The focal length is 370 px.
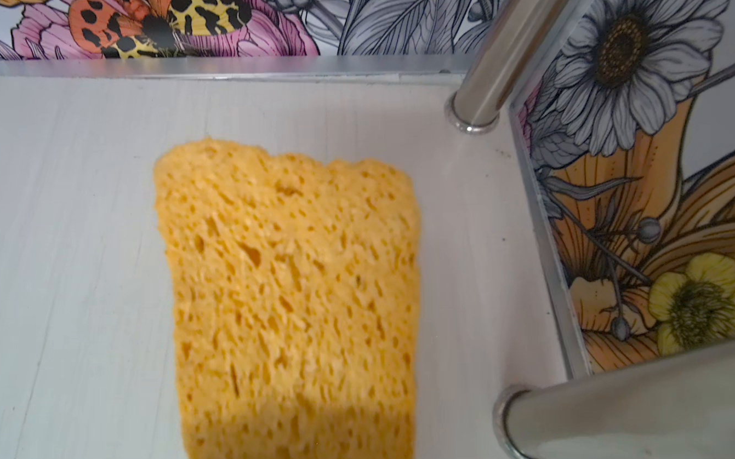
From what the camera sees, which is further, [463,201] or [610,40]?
[610,40]

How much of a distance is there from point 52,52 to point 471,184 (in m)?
0.37

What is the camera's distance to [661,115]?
0.27m

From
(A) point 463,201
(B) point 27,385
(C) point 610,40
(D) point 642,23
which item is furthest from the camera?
(C) point 610,40

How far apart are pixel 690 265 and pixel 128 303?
0.993 feet

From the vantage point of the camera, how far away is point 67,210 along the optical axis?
0.551 feet

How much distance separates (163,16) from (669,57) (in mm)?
353

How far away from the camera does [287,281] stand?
6.8 centimetres

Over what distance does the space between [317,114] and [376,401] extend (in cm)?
18.2

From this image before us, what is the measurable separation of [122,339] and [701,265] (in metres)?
0.30

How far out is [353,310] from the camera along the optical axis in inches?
2.73

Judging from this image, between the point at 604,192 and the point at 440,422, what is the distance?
8.67 inches

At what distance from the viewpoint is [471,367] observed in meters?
0.17

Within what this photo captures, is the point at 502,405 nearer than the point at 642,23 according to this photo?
Yes

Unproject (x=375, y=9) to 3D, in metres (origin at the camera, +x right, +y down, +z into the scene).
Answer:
(0.002, -0.170, 0.340)

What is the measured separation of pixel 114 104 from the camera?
0.662 feet

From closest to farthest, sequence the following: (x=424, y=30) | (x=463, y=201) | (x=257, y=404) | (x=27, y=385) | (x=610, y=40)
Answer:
(x=257, y=404), (x=27, y=385), (x=463, y=201), (x=610, y=40), (x=424, y=30)

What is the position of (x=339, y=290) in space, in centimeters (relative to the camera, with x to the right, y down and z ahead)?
(-0.6, 1.1, 7.0)

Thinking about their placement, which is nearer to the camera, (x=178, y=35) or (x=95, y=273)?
(x=95, y=273)

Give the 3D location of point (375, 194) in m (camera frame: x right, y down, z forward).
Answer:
(0.001, -0.006, 0.078)

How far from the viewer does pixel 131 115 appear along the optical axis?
200 mm

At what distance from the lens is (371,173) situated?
0.08 metres

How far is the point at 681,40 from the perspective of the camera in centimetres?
25.7
